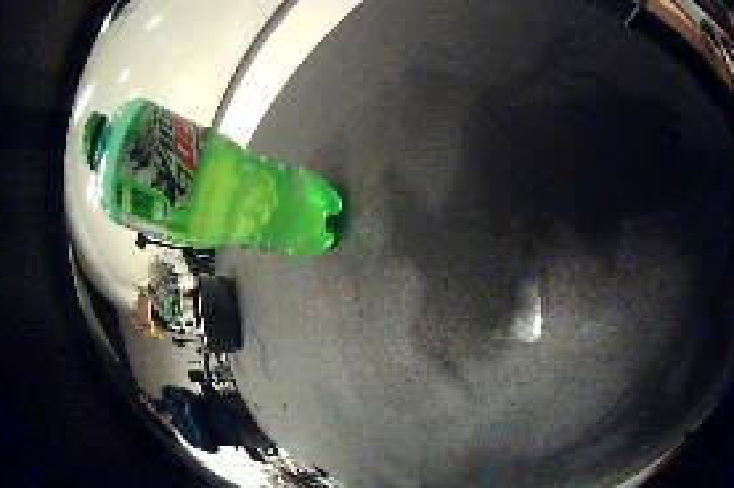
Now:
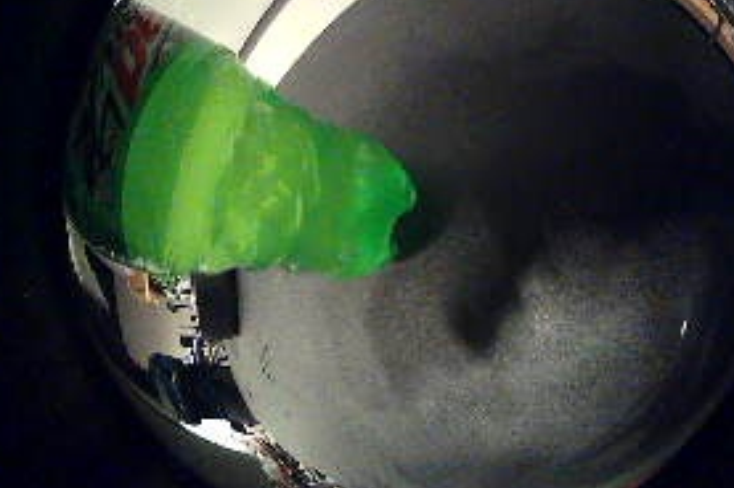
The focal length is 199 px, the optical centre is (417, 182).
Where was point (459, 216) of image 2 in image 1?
[364, 212]
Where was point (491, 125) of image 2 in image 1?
[383, 151]
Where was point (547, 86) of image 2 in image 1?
[418, 115]
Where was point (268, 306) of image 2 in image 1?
[262, 306]
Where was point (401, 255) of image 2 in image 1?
[335, 243]
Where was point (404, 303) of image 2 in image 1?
[338, 275]
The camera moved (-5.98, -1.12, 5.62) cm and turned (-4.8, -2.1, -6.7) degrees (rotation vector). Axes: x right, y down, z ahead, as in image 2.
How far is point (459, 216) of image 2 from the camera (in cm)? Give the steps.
In image 1: (364, 212)
Lens distortion: small
Corrected for the turn = (364, 212) rotated by (4.8, 2.1, 6.7) degrees = (370, 189)
Parallax in x = 370 - 459 = -89 px
Pixels from centre = 370 - 417 = -47 px
Depth = (focal length * move right - pixels from centre * move ahead) / parallax = (199 * (-5.98) - (-47) * 5.62) / (-89) = (-1190.02 - (-264.14)) / (-89) = -925.88 / (-89) = 10.4 cm
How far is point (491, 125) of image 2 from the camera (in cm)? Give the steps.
In image 1: (383, 151)
Lens distortion: small
Corrected for the turn = (383, 151) rotated by (4.8, 2.1, 6.7) degrees = (395, 130)
Parallax in x = 395 - 491 = -96 px
Pixels from centre = 395 - 417 = -22 px
Depth = (focal length * move right - pixels from centre * move ahead) / parallax = (199 * (-5.98) - (-22) * 5.62) / (-96) = (-1190.02 - (-123.64)) / (-96) = -1066.38 / (-96) = 11.1 cm
